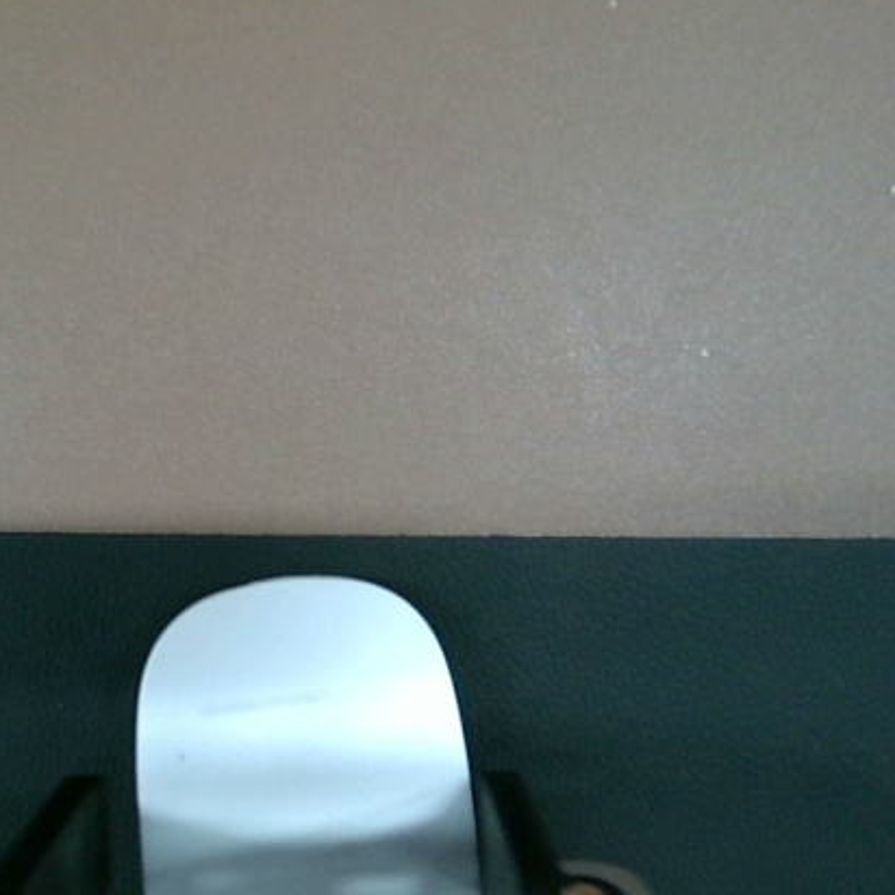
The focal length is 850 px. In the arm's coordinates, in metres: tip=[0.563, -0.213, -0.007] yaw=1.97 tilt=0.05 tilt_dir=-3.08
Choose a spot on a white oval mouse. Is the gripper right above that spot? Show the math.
White oval mouse: at (298, 709)
Spot straight below the gripper: (295, 805)
Offset right in the image ≈ 0.002 m
Offset up in the image ≈ 0.024 m
Image right, in the arm's axes = (cos(yaw), sin(yaw)) = (cos(1.97), sin(1.97)) = (-0.389, 0.921)
Image up, in the arm's axes = (-sin(yaw), cos(yaw)) = (-0.921, -0.389)
Move = offset right × image right + offset up × image up = 0.002 × (-0.389, 0.921) + 0.024 × (-0.921, -0.389) = (-0.023, -0.007) m
Target = tip + move = (0.563, -0.213) + (-0.023, -0.007) = (0.540, -0.220) m
Length of the move = √((-0.023)² + (-0.007)²) = 0.024 m
Lined up (within 0.02 m)? 0.024 ≥ 0.02, so no
